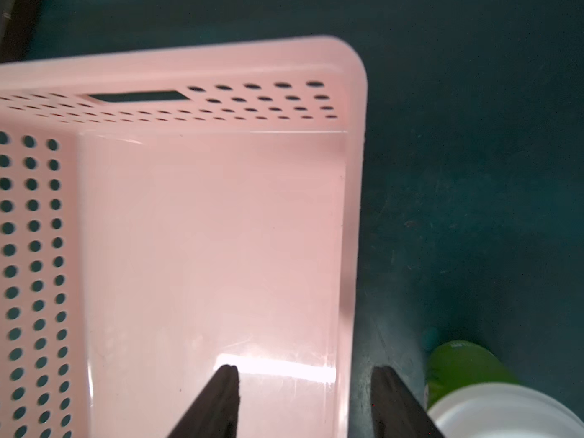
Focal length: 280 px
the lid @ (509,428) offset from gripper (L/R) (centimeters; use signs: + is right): +8
